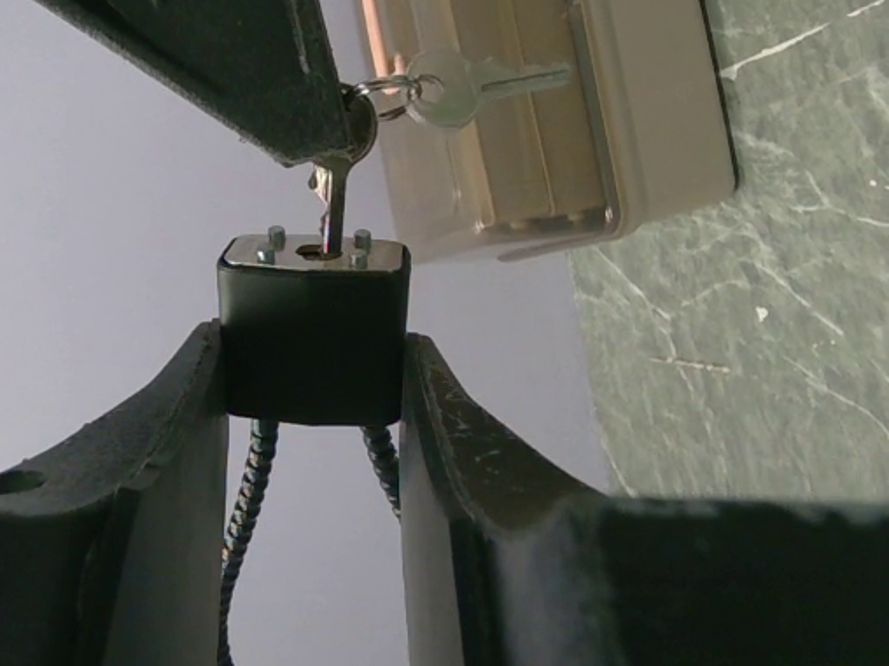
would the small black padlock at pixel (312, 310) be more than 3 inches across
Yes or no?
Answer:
No.
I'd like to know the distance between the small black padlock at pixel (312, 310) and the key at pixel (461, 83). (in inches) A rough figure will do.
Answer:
2 inches or so.
